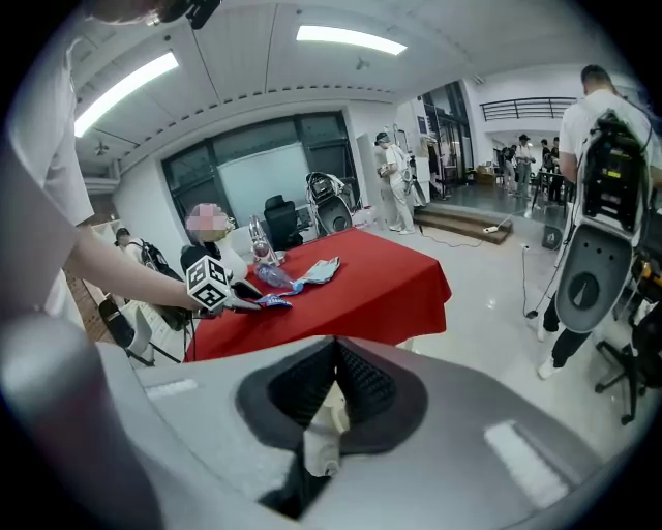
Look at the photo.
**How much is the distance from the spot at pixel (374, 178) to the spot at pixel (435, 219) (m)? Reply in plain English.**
Measured in 3D, the distance from the spot at pixel (374, 178) to the spot at pixel (435, 219) is 1.36 m.

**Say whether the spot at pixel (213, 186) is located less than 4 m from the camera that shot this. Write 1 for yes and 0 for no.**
1

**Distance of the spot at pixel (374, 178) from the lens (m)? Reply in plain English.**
From the viewpoint of this photo, the spot at pixel (374, 178) is 2.62 m away.

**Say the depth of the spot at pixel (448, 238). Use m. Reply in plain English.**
In camera coordinates, the spot at pixel (448, 238) has a depth of 2.06 m.

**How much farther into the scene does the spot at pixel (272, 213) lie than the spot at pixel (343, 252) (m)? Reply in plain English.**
With the spot at pixel (343, 252) set to zero depth, the spot at pixel (272, 213) sits at 1.44 m.

